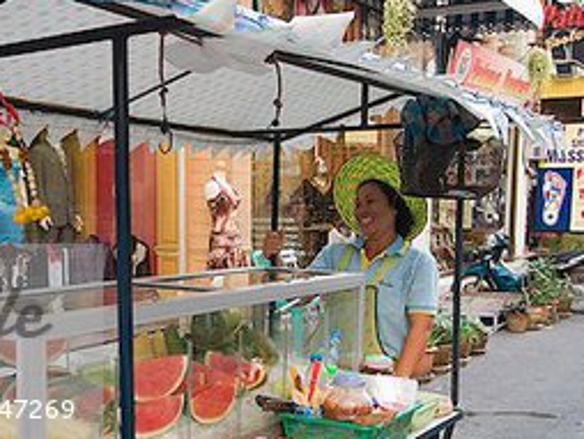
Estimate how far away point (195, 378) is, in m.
2.447
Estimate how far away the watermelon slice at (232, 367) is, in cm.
264.2
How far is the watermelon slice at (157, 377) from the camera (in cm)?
232.0
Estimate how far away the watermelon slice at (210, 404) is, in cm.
252.1
